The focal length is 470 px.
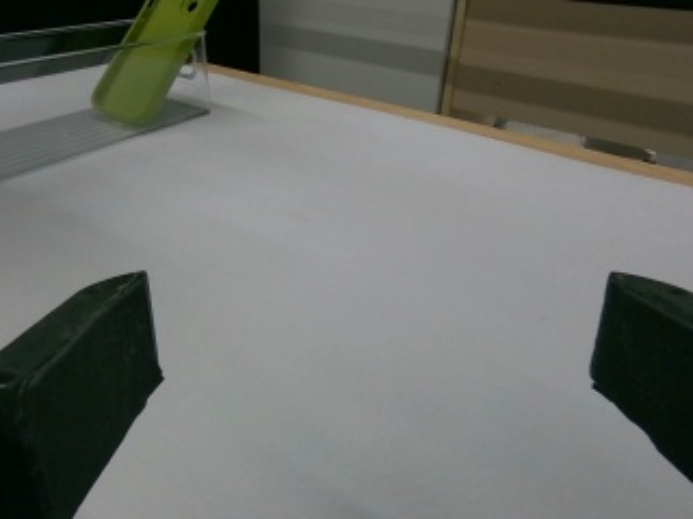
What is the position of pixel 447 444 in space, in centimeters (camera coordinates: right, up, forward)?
(3.6, -6.7, 17.1)

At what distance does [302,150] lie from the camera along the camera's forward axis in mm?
387

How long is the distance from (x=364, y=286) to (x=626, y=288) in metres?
0.164

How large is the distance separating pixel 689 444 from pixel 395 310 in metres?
0.157

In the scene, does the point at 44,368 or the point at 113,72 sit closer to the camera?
the point at 44,368

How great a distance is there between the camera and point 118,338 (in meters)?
0.078

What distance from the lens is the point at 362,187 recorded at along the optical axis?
335mm

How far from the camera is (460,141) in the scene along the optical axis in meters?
0.416

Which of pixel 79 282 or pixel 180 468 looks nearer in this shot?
pixel 180 468

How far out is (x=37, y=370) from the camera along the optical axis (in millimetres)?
59

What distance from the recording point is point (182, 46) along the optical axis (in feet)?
1.320

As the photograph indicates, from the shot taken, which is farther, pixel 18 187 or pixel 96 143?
pixel 96 143

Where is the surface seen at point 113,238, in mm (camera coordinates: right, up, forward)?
(-135, 12, 267)

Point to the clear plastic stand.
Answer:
(14, 135)

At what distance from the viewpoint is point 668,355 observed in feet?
0.251

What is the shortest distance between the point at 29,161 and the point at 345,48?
1.443 metres

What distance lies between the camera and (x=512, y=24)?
1.326 metres

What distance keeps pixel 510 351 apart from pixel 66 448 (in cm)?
18.5
